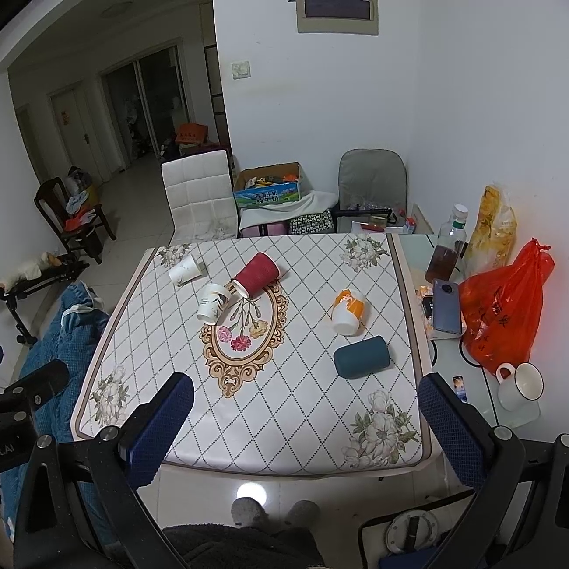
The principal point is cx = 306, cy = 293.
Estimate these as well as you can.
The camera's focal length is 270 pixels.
Locate the bottle in 3D relative to the camera. Output x, y, z in cm, where the axes are x right, y up, z backward.
(39.1, 13.1, -68.7)
Can you work out the 3D position of the white mug relative to the camera? Please use x right, y up, z backward and give the numbers in cm.
(50.4, -21.1, -47.3)
Suppose the camera sits at the origin with axes x right, y up, z backward. Where, in cm, is the phone?
(35.5, -2.3, -63.8)
